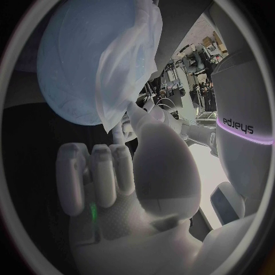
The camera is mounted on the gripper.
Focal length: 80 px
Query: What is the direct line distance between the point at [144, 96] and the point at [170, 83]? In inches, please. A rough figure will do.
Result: 23 in
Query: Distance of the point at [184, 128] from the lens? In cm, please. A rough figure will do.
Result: 45 cm
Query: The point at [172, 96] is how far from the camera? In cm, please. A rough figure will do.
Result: 127 cm
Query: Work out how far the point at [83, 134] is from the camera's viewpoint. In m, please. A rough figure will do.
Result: 0.75 m
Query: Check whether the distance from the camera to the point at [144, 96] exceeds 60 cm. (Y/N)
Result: Y
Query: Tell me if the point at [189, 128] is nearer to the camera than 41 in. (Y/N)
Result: Y
